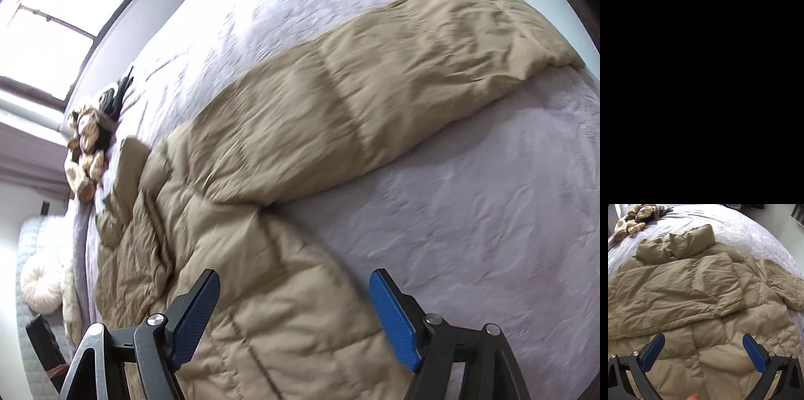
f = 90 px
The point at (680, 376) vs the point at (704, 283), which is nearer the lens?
the point at (680, 376)
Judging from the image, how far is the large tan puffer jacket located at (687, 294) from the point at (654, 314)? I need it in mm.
73mm
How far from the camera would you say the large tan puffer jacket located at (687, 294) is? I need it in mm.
171mm
